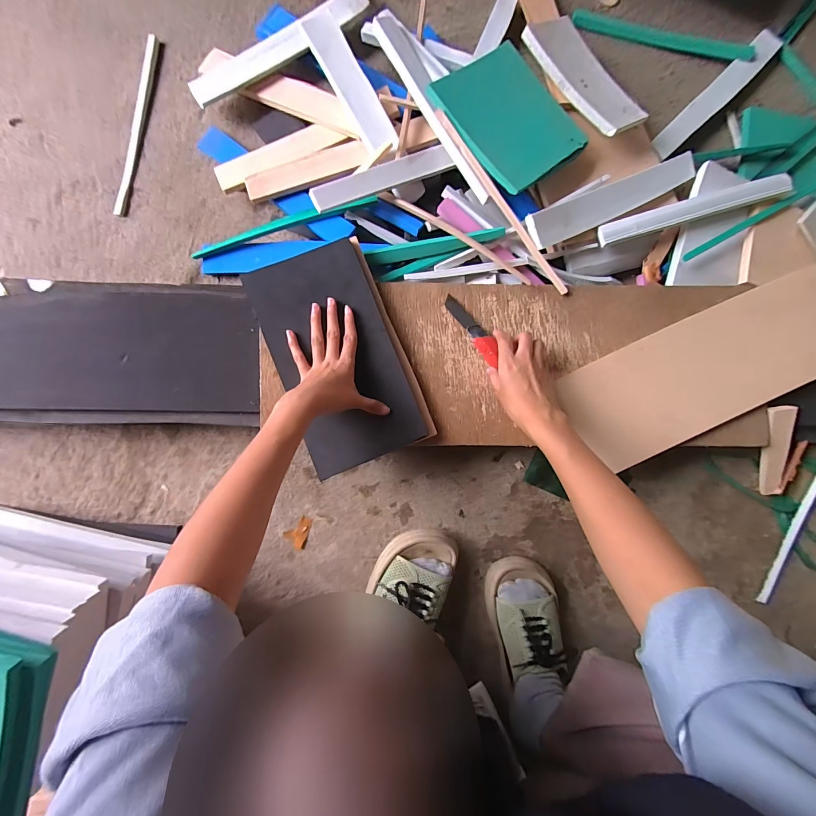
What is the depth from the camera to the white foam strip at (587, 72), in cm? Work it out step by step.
Opposite edges: (538, 23), (625, 130)
Physical size parallel to the image plane ≈ 19.4 cm
Apparent size = √((625 − 538)² + (130 − 23)²) = 138 px
Focal length ≈ 360 px
Distance = focal length × physical size ÷ apparent size = 360 × 19.4 ÷ 138 = 50.6 cm
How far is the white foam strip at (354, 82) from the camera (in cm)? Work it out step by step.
Opposite edges: (317, 11), (393, 151)
Physical size parallel to the image plane ≈ 22.4 cm
Apparent size = √((393 − 317)² + (151 − 11)²) = 159 px
Distance = focal length × physical size ÷ apparent size = 360 × 22.4 ÷ 159 = 50.7 cm
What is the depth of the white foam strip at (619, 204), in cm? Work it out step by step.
Opposite edges: (530, 235), (693, 166)
Physical size parallel to the image plane ≈ 25.0 cm
Apparent size = √((693 − 530)² + (235 − 166)²) = 177 px
Distance = focal length × physical size ÷ apparent size = 360 × 25.0 ÷ 177 = 50.8 cm
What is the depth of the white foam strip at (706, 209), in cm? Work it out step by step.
Opposite edges: (597, 236), (792, 182)
Physical size parallel to the image plane ≈ 28.6 cm
Apparent size = √((792 − 597)² + (236 − 182)²) = 202 px
Distance = focal length × physical size ÷ apparent size = 360 × 28.6 ÷ 202 = 51.0 cm
